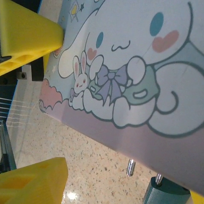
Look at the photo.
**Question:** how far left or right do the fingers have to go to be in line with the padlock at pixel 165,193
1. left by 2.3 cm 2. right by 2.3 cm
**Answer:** 2

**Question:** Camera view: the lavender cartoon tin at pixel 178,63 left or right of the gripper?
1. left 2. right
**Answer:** 2

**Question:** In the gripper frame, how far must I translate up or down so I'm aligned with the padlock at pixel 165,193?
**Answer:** down by 1.8 cm

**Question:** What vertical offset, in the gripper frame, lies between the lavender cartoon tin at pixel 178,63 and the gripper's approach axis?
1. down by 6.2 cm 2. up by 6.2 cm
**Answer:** 2

